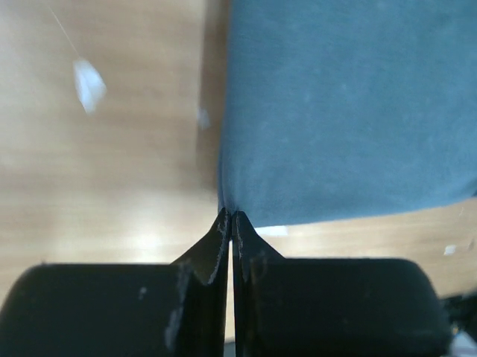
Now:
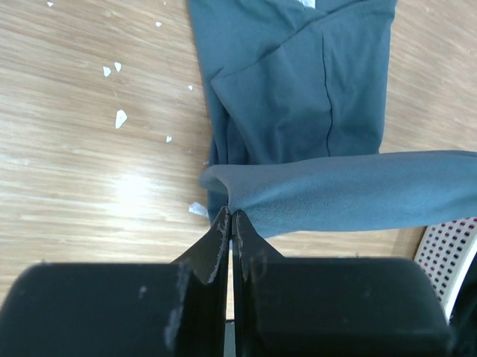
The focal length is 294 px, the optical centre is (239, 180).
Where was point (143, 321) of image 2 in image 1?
on the gripper
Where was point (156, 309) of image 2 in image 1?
on the gripper
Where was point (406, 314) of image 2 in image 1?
on the gripper
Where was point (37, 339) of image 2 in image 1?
on the gripper
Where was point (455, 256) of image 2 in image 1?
out of view
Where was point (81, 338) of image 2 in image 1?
on the gripper
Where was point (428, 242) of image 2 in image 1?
out of view
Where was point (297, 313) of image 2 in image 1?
on the gripper
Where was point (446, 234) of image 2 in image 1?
out of view
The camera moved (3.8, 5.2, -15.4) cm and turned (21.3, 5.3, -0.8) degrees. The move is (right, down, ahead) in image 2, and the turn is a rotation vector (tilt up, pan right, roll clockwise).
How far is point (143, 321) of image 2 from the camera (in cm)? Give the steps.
Same point in image 1: it moves with the camera, so can't triangulate
Depth by eye ≈ 3.0 cm
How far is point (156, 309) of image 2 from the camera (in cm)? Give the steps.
Same point in image 1: it moves with the camera, so can't triangulate
Depth by eye ≈ 3.1 cm
